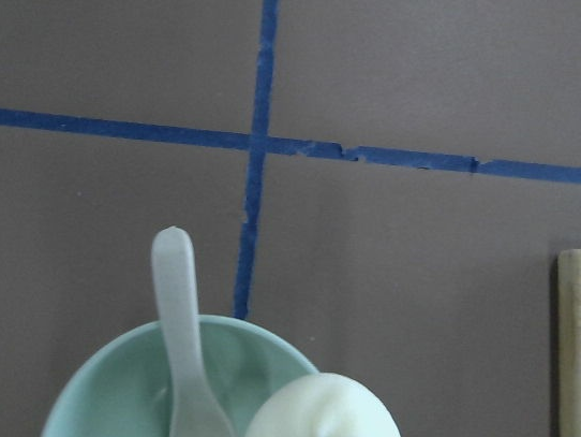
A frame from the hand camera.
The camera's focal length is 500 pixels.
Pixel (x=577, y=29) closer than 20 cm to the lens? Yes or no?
No
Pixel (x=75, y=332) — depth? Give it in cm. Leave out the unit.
27.3
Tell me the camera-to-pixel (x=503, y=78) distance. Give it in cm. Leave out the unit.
30.0
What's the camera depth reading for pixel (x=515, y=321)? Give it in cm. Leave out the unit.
27.9
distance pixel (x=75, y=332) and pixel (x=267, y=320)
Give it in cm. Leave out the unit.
10.5
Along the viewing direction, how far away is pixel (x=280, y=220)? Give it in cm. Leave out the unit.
28.4
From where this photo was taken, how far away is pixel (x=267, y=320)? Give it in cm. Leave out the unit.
27.6
